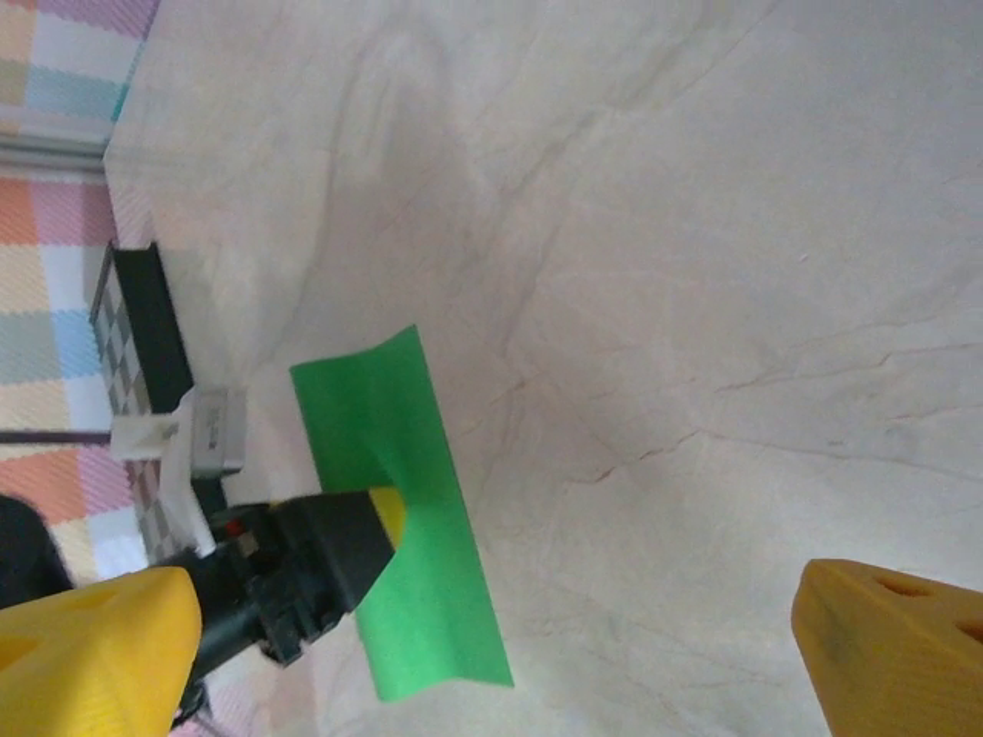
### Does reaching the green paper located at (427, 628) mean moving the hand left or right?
Confirmed: left.

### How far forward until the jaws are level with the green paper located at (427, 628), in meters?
About 0.176 m, forward only.

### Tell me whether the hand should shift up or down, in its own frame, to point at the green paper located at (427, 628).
Shift down.

